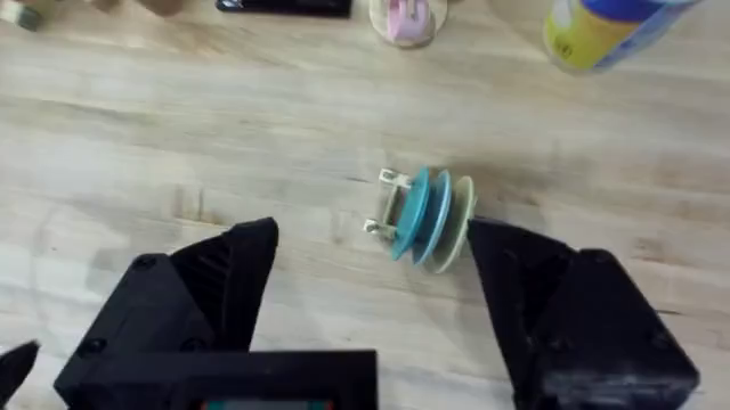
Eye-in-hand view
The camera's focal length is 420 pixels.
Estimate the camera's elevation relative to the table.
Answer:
~54.7 cm
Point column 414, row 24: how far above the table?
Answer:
~7.8 cm
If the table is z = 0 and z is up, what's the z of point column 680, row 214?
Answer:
~0.0 cm
